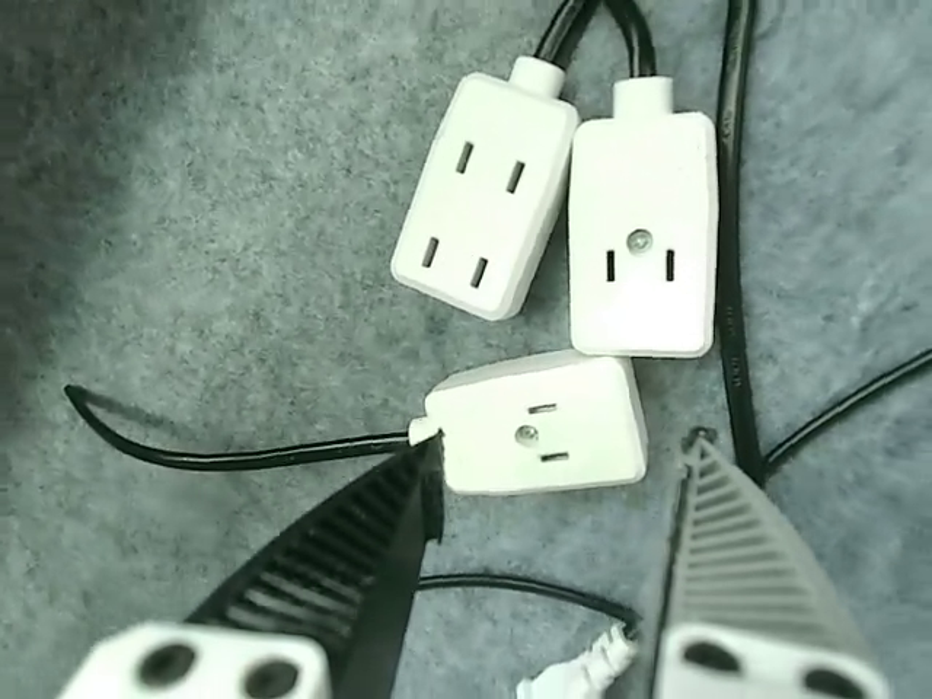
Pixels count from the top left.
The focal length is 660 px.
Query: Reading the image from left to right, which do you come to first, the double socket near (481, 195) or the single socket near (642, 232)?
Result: The double socket.
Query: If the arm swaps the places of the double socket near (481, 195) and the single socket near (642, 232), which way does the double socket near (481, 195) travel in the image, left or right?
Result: Right.
